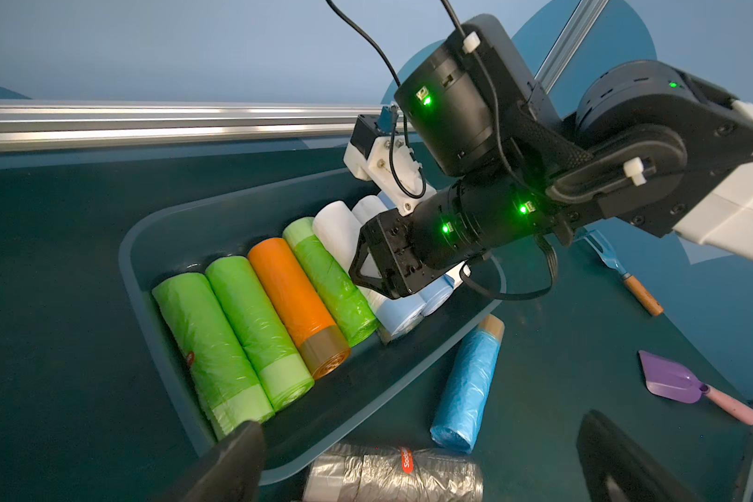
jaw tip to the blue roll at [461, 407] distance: 24.5 cm
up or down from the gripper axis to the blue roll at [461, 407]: Down
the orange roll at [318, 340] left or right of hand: Left
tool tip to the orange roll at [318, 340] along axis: 16.1 cm
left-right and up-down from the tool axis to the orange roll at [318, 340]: Left 9.1 cm, down 11.8 cm
